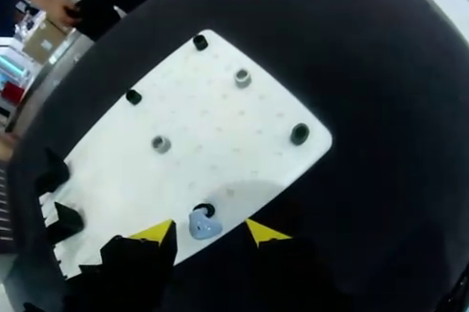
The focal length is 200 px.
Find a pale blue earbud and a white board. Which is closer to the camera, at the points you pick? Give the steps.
Pale blue earbud: pixel (205, 228), depth ≈ 10.0 cm
White board: pixel (211, 118), depth ≈ 14.9 cm
Comparison: 10.0 < 14.9
Closer to the camera: pale blue earbud
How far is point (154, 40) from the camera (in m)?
0.208
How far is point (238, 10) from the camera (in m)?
0.187
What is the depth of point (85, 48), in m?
1.821
